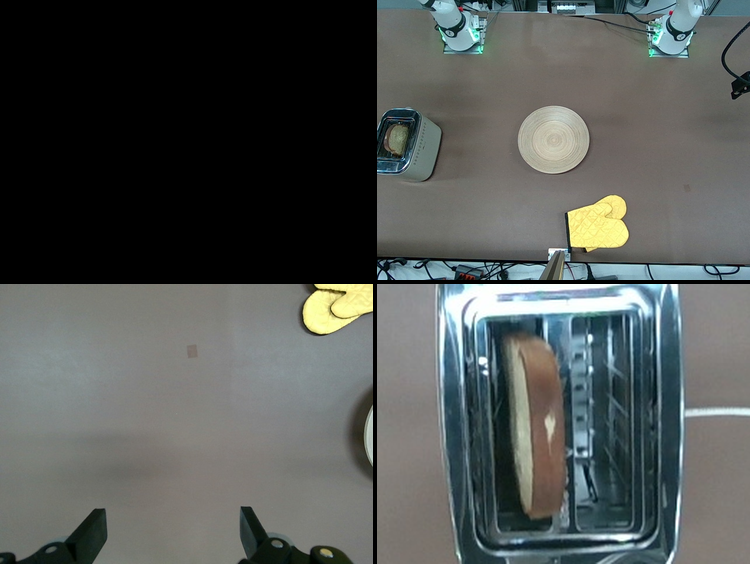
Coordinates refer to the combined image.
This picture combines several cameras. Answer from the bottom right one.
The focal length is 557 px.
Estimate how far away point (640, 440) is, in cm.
35.8
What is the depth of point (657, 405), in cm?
34.8
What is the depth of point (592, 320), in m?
0.348
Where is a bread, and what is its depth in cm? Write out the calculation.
Pixel: (532, 426)
Edge pixels: (531, 337), (544, 518)
Span in pixels = √((544 − 531)² + (518 − 337)²) = 181 px
Actual span ≈ 10.6 cm
Distance = focal length × actual span ÷ span in pixels = 557 × 10.6 ÷ 181 = 32.6 cm
